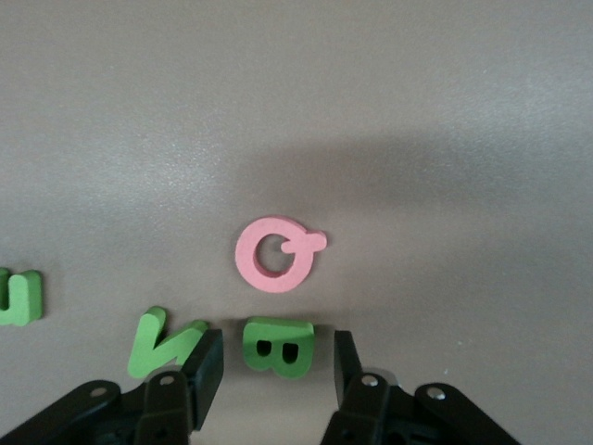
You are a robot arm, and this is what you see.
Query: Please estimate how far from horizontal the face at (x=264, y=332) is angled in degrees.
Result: 4°.
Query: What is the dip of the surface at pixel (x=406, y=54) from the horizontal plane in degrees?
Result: 0°.
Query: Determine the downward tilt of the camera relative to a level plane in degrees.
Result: 82°.
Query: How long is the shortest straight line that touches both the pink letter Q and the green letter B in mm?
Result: 13 millimeters.
